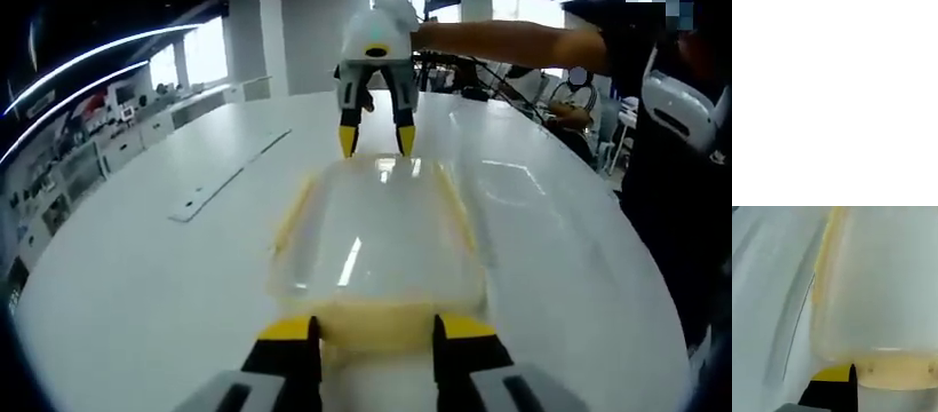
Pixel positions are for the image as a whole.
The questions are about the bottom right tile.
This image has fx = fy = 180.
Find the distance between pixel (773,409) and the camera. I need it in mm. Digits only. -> 144
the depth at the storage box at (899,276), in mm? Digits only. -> 147
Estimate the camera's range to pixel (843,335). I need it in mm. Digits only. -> 145
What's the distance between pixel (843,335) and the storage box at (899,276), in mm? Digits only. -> 69
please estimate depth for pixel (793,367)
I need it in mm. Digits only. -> 151
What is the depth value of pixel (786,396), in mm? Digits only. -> 145
